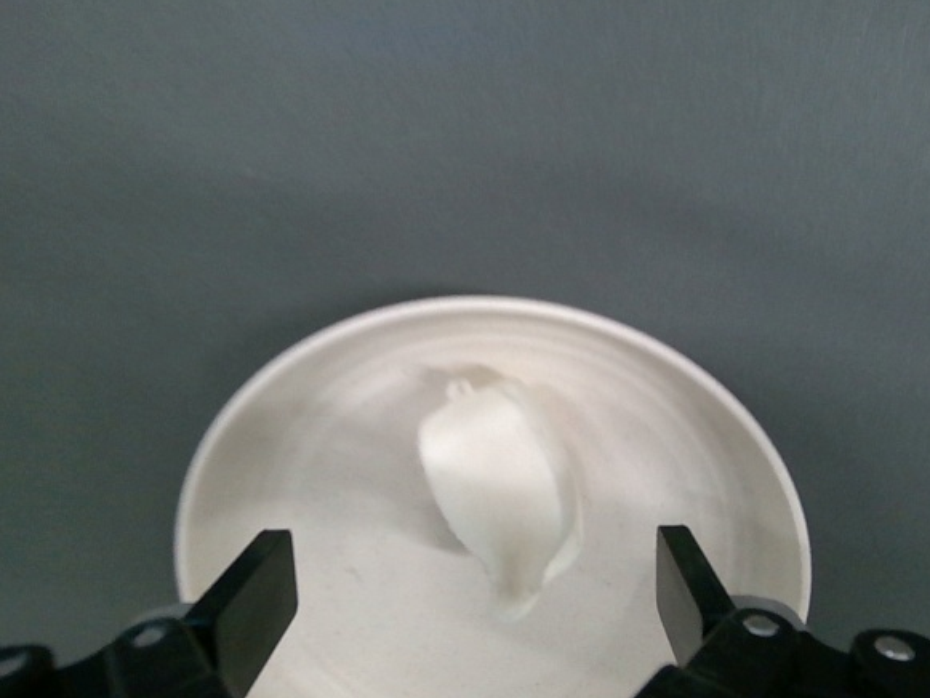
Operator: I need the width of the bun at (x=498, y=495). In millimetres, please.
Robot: 45 millimetres
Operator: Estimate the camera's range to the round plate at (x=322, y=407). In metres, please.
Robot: 0.191 metres
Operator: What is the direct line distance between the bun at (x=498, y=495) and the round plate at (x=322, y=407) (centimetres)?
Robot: 6.2 centimetres
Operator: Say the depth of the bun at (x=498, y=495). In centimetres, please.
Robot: 19.8 centimetres
